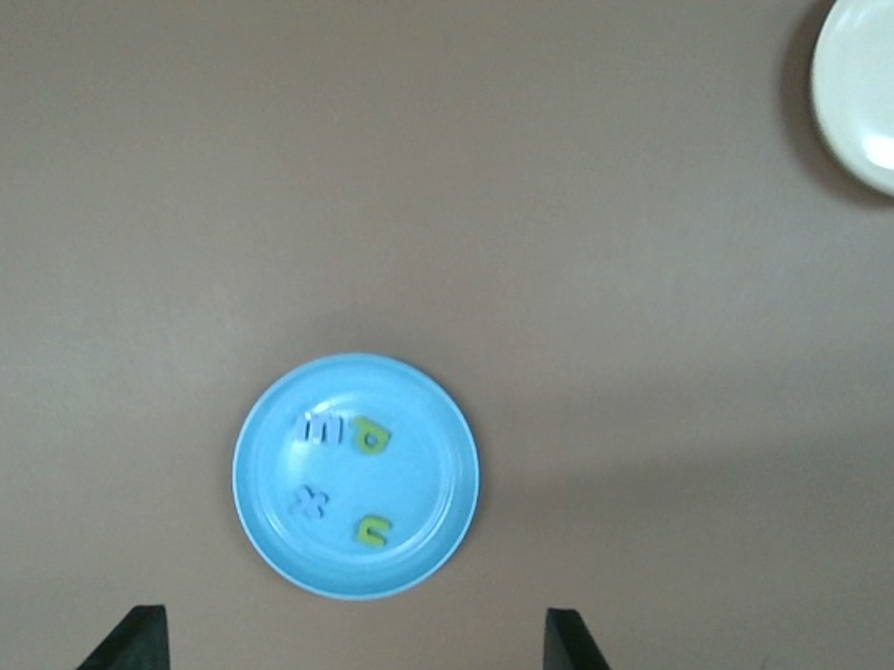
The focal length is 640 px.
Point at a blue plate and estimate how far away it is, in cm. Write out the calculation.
Pixel: (355, 457)
Edges: (233, 476), (479, 476)
Apparent span = 479 − 233 = 246 px
Physical span ≈ 20.0 cm
Depth = focal length × physical span ÷ apparent span = 640 × 20.0 ÷ 246 = 52.0 cm
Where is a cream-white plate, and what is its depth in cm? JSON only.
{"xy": [865, 58], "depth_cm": 52.9}
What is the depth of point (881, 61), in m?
0.530
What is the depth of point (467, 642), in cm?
55.3
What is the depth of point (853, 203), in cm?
54.5
